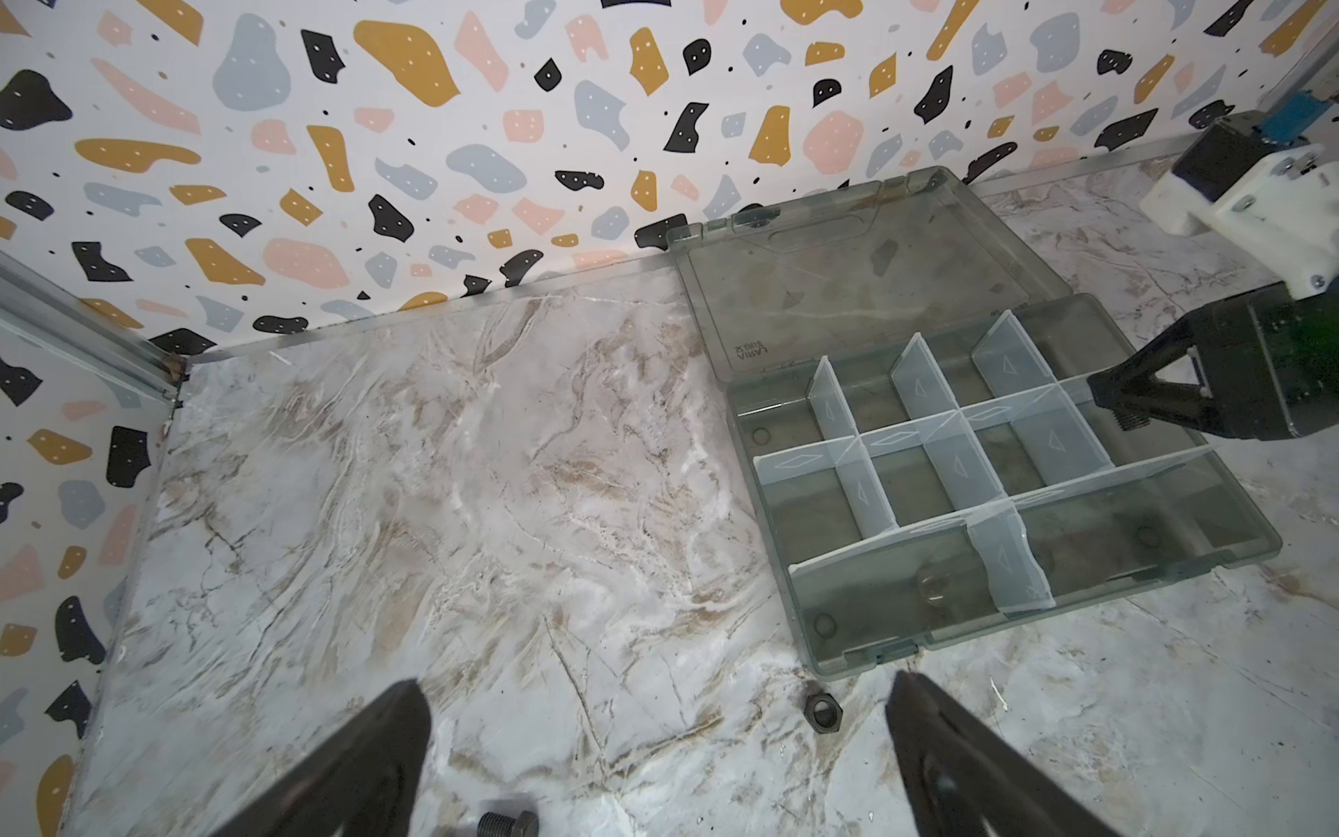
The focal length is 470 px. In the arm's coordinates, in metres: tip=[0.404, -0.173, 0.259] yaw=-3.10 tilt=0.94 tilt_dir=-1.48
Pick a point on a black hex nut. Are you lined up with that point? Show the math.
Black hex nut: pixel (820, 704)
Spot straight below the gripper: (683, 703)
Error right in the picture: about 0.090 m
Error up in the picture: about -0.002 m
Picture right, in the arm's axes = (cos(yaw), sin(yaw)) = (cos(-3.10), sin(-3.10)) = (-0.999, -0.042)
Picture up, in the arm's axes = (-sin(yaw), cos(yaw)) = (0.042, -0.999)
Move = error right * picture right + error up * picture up = 0.090 * (-0.999, -0.042) + (-0.002) * (0.042, -0.999) = (-0.090, -0.002) m
Goal = tip + move = (0.404, -0.173) + (-0.090, -0.002) = (0.314, -0.175) m
Length of the move = sqrt((-0.090)^2 + (-0.002)^2) = 0.090 m
Lined up (within 0.02 m)? 0.090 >= 0.02, so no
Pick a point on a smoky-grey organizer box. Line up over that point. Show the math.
Smoky-grey organizer box: pixel (941, 524)
Spot straight below the gripper: (683, 703)
Error right in the picture: about 0.179 m
Error up in the picture: about 0.100 m
Picture right, in the arm's axes = (cos(yaw), sin(yaw)) = (cos(-3.10), sin(-3.10)) = (-0.999, -0.042)
Picture up, in the arm's axes = (-sin(yaw), cos(yaw)) = (0.042, -0.999)
Move = error right * picture right + error up * picture up = 0.179 * (-0.999, -0.042) + 0.100 * (0.042, -0.999) = (-0.175, -0.107) m
Goal = tip + move = (0.404, -0.173) + (-0.175, -0.107) = (0.229, -0.280) m
Length of the move = sqrt((-0.175)^2 + (-0.107)^2) = 0.205 m
Lined up before moving (within 0.02 m)? 0.205 >= 0.02, so no
